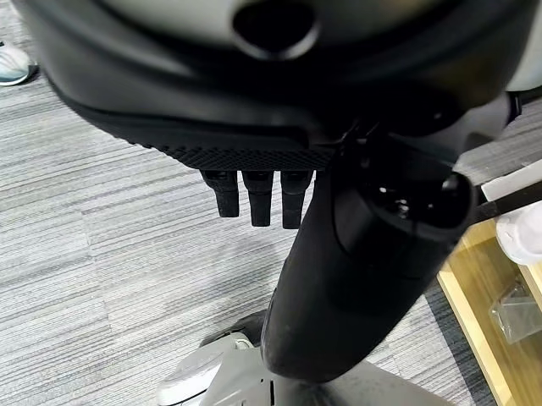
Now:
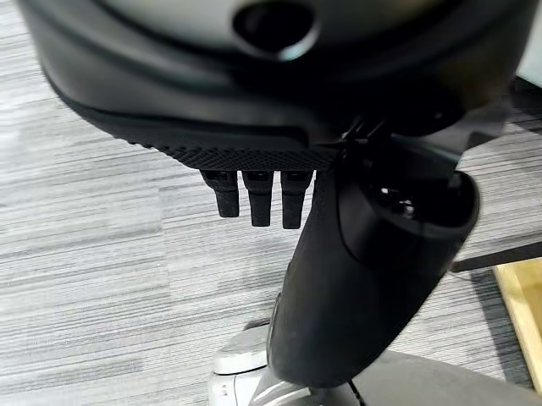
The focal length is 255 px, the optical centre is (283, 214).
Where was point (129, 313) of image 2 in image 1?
[66, 356]
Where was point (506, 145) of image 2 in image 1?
hidden
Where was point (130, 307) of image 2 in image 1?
[67, 349]
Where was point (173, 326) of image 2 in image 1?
[119, 360]
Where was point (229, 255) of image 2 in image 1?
[172, 273]
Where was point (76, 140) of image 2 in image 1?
out of view
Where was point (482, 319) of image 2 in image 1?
hidden
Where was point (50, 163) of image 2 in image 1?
out of view
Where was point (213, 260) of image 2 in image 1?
[156, 280]
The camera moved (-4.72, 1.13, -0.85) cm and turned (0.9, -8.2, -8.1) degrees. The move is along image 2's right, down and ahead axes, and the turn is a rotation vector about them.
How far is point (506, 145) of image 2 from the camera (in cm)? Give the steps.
Same point in image 1: hidden, so can't triangulate
Depth by eye ≈ 62.7 cm
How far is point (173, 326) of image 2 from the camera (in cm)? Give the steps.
Same point in image 1: (119, 360)
Lens distortion: small
Corrected for the turn = (119, 360) rotated by (-0.9, 8.2, 8.1) degrees = (148, 333)
Shift in x = 148 − 173 = -25 px
Pixels from centre = 148 − 283 = -135 px
Depth = (focal length × move right − pixels from centre × move ahead) / shift = (255 × (-4.72) − (-135) × (-0.85)) / (-25) = (-1203.6 − 114.75) / (-25) = -1318.35 / (-25) = 52.7 cm
